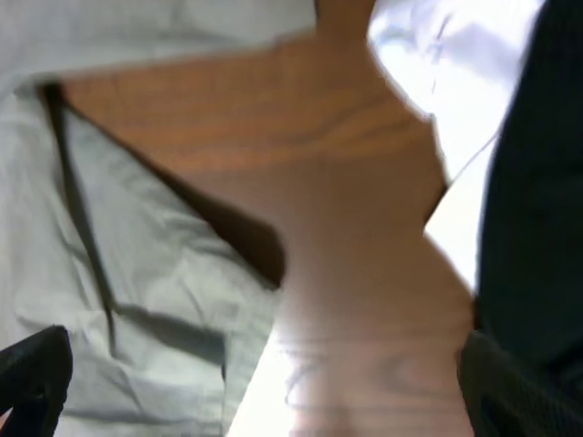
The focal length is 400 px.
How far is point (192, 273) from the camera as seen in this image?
34.5 cm

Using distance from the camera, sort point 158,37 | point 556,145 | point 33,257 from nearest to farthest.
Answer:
1. point 556,145
2. point 158,37
3. point 33,257

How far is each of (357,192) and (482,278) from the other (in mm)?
119

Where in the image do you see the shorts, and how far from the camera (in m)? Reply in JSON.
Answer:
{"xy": [24, 243], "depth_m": 0.340}

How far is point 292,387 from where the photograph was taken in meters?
0.36

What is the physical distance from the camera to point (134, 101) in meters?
0.32

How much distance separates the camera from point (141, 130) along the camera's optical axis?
32.7 centimetres

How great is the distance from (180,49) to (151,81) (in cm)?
3.6

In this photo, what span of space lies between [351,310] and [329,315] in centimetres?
2.0

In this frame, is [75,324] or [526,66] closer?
[526,66]

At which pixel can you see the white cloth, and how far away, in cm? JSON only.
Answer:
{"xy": [451, 73], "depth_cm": 30.2}

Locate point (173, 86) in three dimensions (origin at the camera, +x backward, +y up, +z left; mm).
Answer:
(-322, 110, 99)

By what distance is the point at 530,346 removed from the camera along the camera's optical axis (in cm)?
31.6

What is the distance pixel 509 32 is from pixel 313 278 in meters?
0.24

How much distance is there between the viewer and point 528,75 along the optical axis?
29.1cm

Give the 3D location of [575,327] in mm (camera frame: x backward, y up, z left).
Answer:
(-303, -80, -208)

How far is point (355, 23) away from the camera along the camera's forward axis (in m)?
0.32

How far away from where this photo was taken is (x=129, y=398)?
14.25 inches

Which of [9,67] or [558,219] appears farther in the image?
[9,67]
